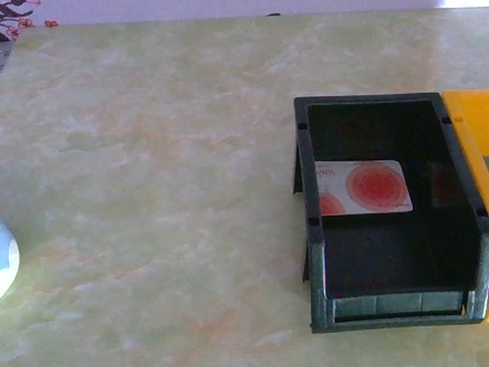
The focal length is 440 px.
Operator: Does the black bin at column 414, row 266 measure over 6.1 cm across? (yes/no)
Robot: Yes
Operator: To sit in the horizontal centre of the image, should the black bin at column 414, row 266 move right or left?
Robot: left
